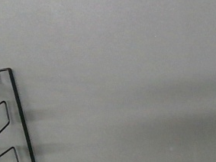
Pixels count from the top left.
[request] What's the length of the vector from the surface at x=199, y=18 to the surface at x=21, y=25?
[reply] roughly 30.3 centimetres
[request] From the camera, how far is the surface at x=206, y=142?
[reply] Approximately 53.2 centimetres.
[request] Looking at this photo, what's the depth of the surface at x=11, y=44?
[reply] About 52.2 centimetres.
[request] Find the distance between the surface at x=35, y=4 and the camera.
[reply] 50.5 centimetres or so.
[request] What is the true 3D distance from the surface at x=35, y=4 to the surface at x=143, y=147?
[reply] Straight line: 31.7 centimetres.
[request] From the surface at x=32, y=124, how far is the surface at x=11, y=44?
[reply] Around 14.8 centimetres, point to point.
[request] Looking at this photo, what's the depth of the surface at x=21, y=25?
[reply] About 51.4 centimetres.
